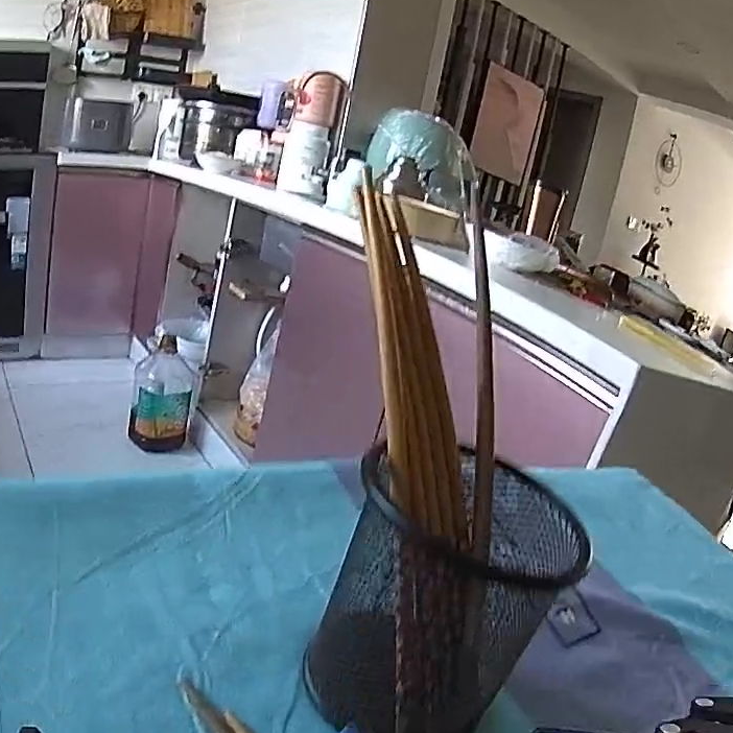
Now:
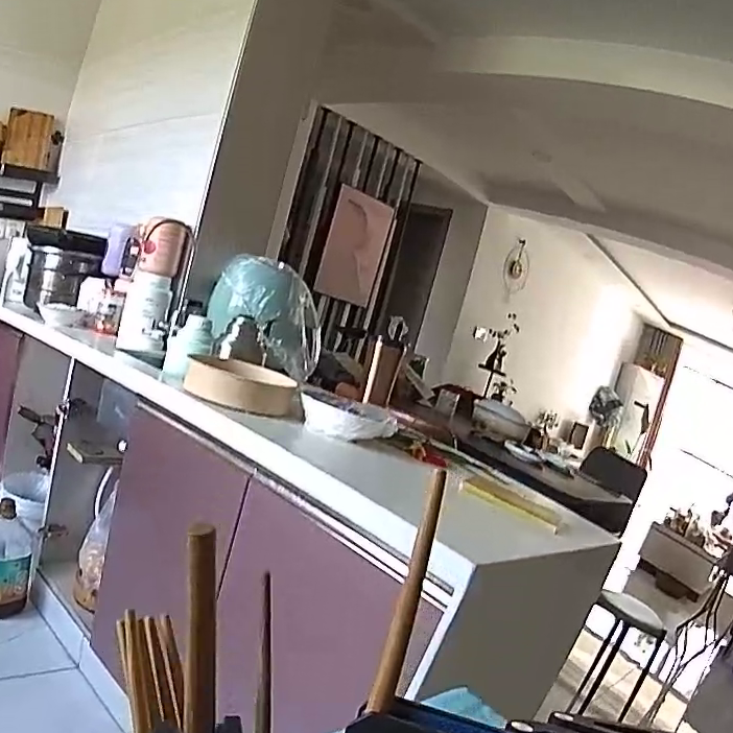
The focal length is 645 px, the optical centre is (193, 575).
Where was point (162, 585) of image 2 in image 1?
[329, 412]
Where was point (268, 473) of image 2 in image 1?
[437, 286]
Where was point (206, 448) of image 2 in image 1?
hidden
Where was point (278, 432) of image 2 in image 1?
[444, 255]
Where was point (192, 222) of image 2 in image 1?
[346, 77]
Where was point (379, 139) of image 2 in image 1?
[524, 20]
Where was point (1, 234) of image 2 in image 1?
[149, 98]
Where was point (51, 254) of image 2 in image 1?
[205, 108]
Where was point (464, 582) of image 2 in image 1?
[629, 382]
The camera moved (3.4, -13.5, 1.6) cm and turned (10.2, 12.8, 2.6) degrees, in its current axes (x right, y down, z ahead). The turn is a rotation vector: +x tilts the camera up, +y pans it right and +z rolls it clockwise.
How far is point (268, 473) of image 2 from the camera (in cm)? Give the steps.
In image 1: (437, 286)
Lens distortion: too large to triangulate
Depth ≈ 98.3 cm
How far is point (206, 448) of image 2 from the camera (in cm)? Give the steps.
In image 1: hidden, so can't triangulate
Depth ≈ 111.5 cm
